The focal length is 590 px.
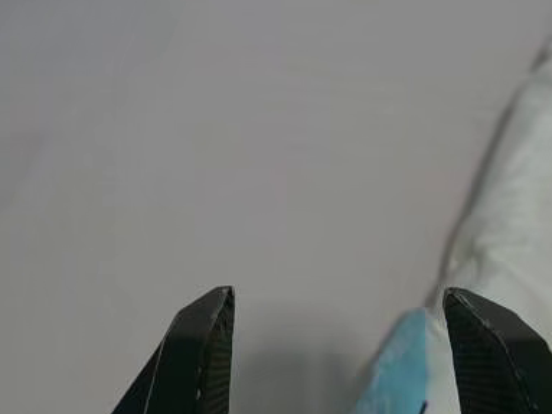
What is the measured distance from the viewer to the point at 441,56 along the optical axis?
1.352 ft

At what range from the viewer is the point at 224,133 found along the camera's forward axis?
0.419 m

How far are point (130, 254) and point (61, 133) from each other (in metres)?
0.133

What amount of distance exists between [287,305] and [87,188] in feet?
0.576

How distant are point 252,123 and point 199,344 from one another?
1.118ft

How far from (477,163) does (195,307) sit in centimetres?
29.9

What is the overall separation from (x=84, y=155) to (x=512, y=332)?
39.6 centimetres

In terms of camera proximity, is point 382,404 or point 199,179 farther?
point 199,179

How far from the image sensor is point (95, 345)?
35.4cm

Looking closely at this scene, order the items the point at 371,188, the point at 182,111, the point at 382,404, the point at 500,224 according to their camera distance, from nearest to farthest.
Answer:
the point at 382,404 → the point at 500,224 → the point at 371,188 → the point at 182,111

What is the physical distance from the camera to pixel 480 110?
14.99 inches

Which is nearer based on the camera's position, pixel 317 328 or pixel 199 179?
pixel 317 328

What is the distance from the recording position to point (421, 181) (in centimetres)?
36.3

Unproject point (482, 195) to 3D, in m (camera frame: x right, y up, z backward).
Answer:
(0.118, 0.006, -0.334)

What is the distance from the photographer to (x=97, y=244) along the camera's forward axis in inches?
15.43

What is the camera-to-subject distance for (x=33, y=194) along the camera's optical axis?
0.429 m

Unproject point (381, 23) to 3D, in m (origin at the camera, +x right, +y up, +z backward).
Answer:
(0.078, 0.136, -0.443)

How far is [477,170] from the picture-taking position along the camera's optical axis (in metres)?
0.358

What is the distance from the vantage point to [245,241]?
36.9cm

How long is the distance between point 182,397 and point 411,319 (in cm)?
23.4

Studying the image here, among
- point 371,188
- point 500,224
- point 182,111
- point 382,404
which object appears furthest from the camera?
point 182,111

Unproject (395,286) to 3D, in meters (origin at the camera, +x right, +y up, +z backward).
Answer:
(0.068, -0.045, -0.331)
